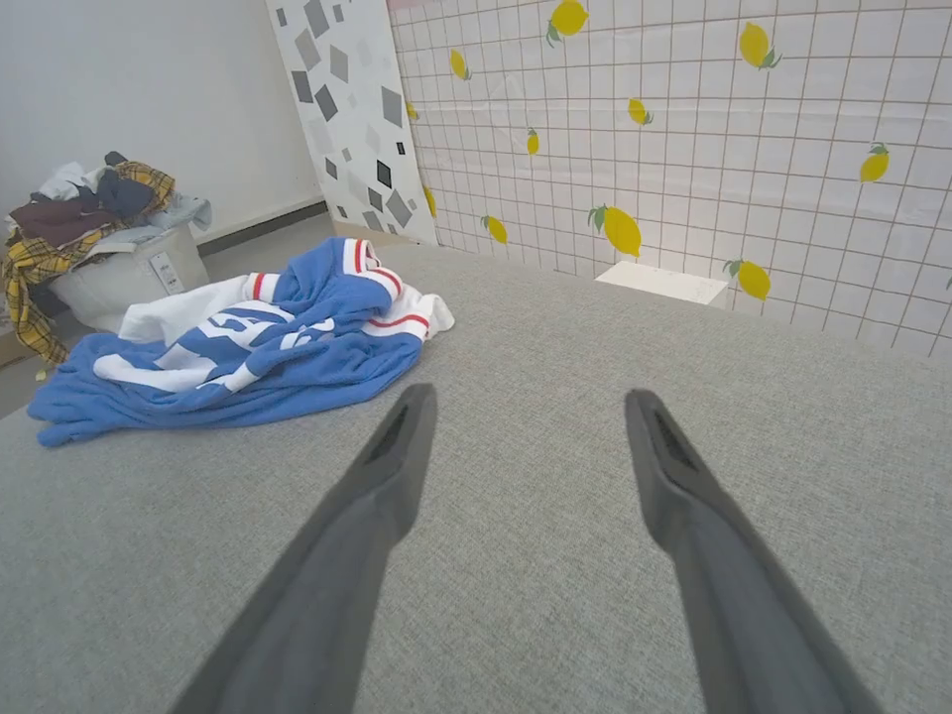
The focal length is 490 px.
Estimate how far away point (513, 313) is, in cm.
39.1
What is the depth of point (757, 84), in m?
0.694
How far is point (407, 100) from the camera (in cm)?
115.5
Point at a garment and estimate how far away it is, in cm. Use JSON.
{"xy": [262, 348], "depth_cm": 29.6}
